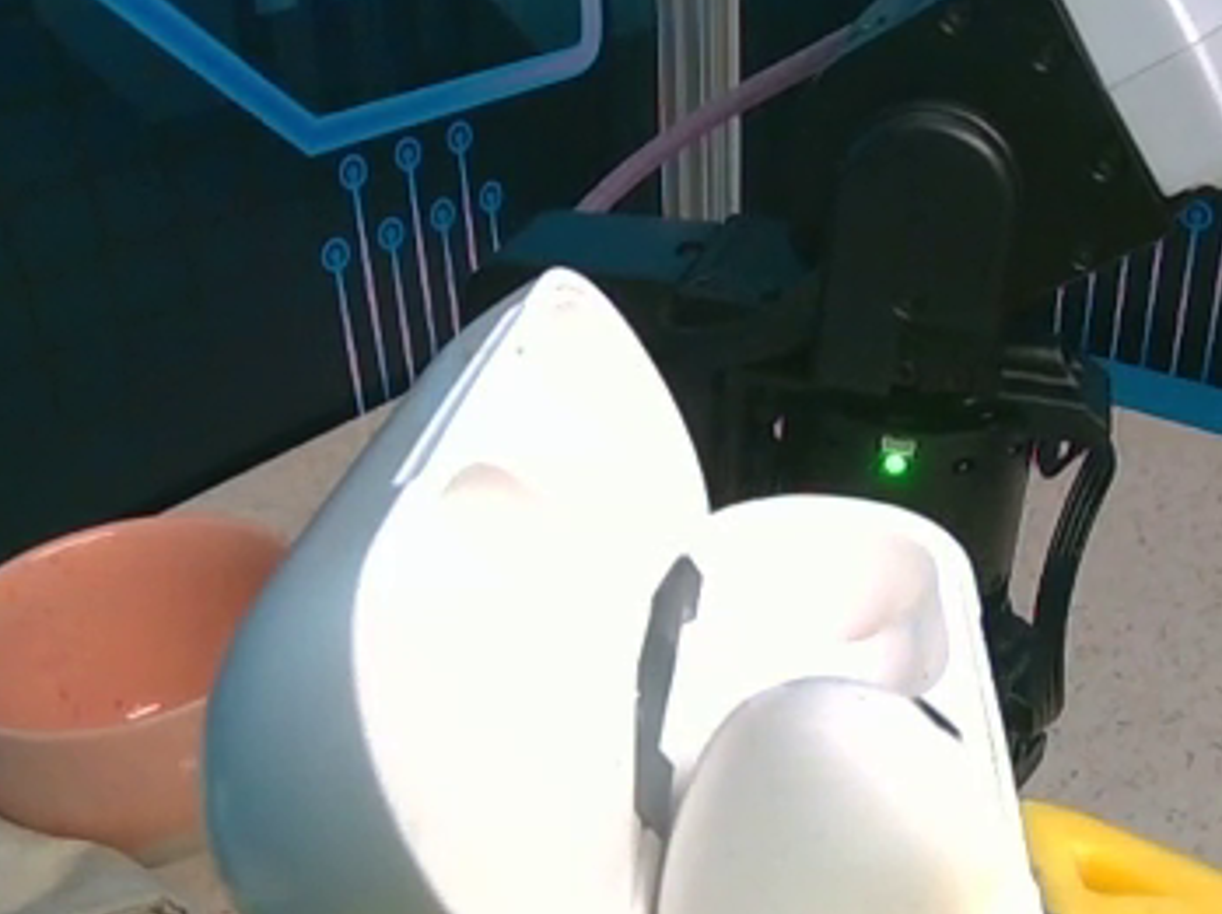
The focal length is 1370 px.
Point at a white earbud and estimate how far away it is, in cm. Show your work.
Pixel: (831, 856)
Opposite edges: (664, 876), (992, 898)
Size in pixels = √((992 − 664)² + (898 − 876)²) = 329 px
Real size ≈ 1.4 cm
Distance = focal length × real size ÷ size in pixels = 1370 × 1.4 ÷ 329 = 5.8 cm
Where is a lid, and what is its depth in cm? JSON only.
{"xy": [551, 499], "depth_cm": 7.4}
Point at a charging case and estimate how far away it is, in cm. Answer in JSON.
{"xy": [432, 751], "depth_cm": 5.1}
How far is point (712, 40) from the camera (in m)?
0.854
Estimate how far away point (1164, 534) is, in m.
0.622
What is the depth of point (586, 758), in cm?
6.3
